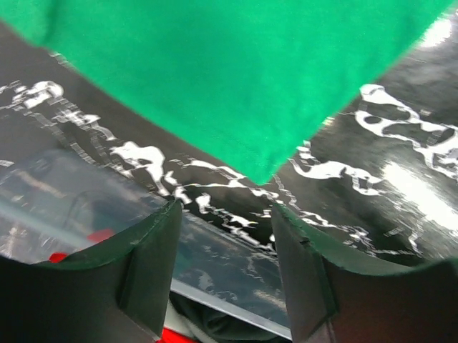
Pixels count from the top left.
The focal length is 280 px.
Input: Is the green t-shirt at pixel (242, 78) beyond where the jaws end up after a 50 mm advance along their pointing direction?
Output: Yes.
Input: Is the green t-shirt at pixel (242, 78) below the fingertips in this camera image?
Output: No.
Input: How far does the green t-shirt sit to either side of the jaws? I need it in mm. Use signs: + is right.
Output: 9
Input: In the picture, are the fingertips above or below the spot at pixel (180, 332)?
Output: Above.
